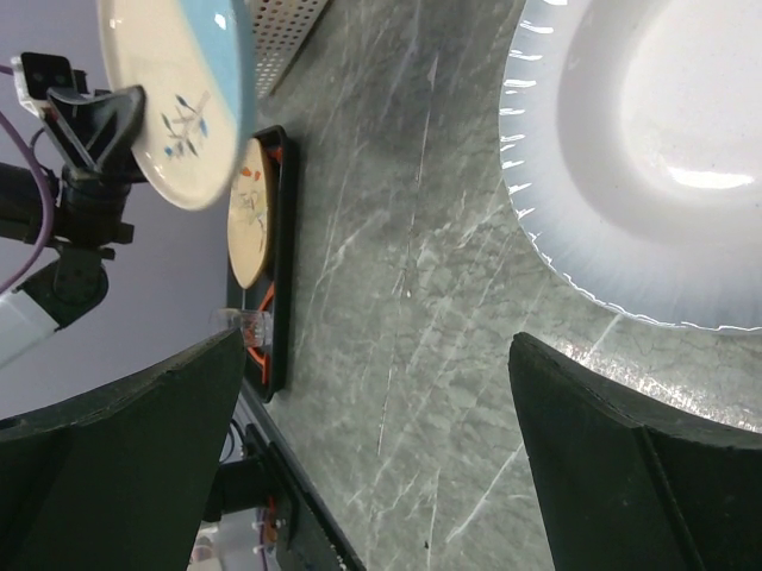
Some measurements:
### Quick sanity check: is the plate seen at 631,115 closer than 3 inches to the end effector tips? Return a boolean.
False

